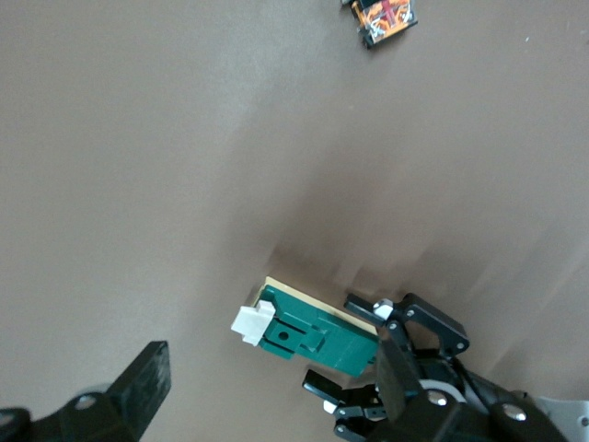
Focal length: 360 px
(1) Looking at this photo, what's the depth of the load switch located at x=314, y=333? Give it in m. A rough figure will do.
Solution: About 0.31 m
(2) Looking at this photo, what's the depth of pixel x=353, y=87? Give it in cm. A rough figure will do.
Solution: About 29 cm
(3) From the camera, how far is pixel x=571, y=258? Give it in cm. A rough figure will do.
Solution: About 33 cm
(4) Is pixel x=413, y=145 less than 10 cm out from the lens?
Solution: Nope
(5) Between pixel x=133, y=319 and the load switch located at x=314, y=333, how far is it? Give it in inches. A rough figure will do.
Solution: About 7 in
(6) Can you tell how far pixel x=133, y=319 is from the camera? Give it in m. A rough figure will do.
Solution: About 0.34 m
